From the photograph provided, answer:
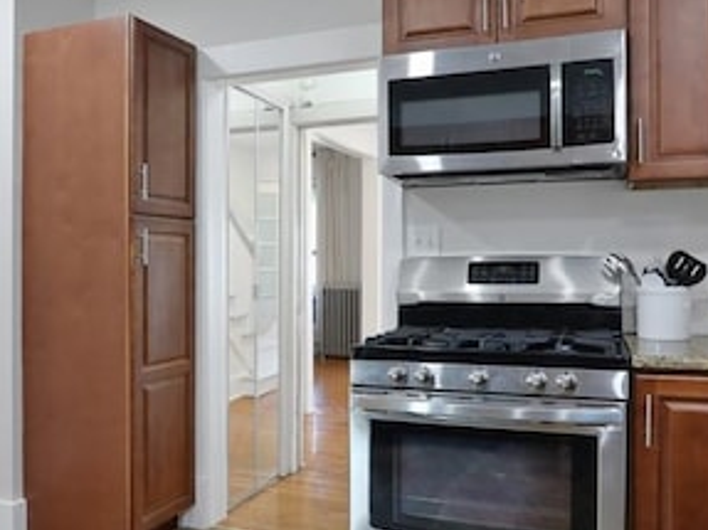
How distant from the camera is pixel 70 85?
9.69 feet

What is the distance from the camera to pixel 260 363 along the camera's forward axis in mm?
3957

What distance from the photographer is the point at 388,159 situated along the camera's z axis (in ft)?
8.64

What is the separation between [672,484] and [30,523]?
2.46 m

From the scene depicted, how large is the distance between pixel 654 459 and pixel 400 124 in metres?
1.31

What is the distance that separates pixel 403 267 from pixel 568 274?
59cm

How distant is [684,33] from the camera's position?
2.45 meters

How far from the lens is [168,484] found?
10.2 ft

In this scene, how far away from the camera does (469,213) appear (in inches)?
117

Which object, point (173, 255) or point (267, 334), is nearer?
point (173, 255)

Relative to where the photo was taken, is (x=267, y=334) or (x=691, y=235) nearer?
(x=691, y=235)

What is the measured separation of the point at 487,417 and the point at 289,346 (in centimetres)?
197

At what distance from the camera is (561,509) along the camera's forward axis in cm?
219

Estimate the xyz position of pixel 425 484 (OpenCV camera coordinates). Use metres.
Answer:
(0.21, 0.67, 2.31)

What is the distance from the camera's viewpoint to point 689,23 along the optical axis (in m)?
2.44

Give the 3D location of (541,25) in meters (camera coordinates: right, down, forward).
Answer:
(0.60, -0.79, 2.55)

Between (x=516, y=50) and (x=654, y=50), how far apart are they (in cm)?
41

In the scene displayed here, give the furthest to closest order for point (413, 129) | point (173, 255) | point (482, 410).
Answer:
1. point (173, 255)
2. point (413, 129)
3. point (482, 410)

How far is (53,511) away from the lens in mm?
2983

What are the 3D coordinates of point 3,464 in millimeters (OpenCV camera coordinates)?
(-1497, 852, 3004)

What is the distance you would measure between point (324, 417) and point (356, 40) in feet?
10.8

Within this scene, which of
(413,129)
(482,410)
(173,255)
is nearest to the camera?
(482,410)

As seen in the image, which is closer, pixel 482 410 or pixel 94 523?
pixel 482 410
